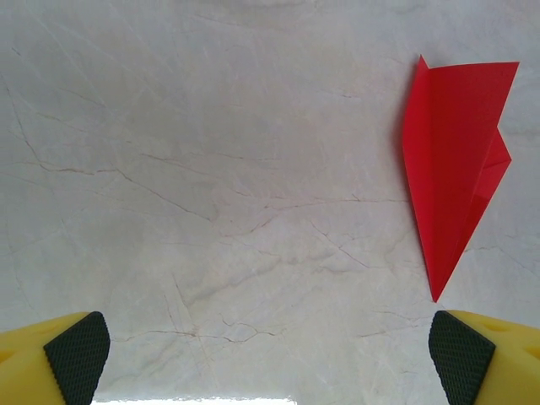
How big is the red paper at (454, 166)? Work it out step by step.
Physical size ~ 17.8 cm
Endpoints: (447, 280), (462, 65)
Size in pixels = sqrt((462 - 447)**2 + (280 - 65)**2) = 216 px
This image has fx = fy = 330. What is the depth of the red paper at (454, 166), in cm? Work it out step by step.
Depth = focal length * physical size / size in pixels = 330 * 17.8 / 216 = 27.2 cm
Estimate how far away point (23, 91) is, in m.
0.168
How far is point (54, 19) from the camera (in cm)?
17.7
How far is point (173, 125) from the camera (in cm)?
19.8
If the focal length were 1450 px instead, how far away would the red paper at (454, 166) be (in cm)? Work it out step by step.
Depth = focal length * physical size / size in pixels = 1450 * 17.8 / 216 = 119.5 cm
